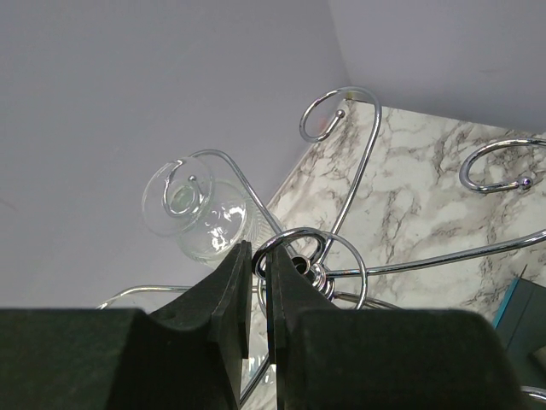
(1) Depth of pixel [230, 387] from the viewer? Report lengths in centimeters.
Solution: 8.6
(2) Depth of pixel [526, 91] from the viewer? Report lengths in centimeters.
Solution: 49.7
(3) please estimate depth for pixel [35, 342]
Report lengths in centimeters.
Solution: 3.2
(4) Need to know if pixel [498, 43] is further from the camera than pixel [356, 102].
Solution: Nope
(5) Can you see whether pixel [278, 84] or pixel [527, 267] is farther from the camera?
Solution: pixel [278, 84]
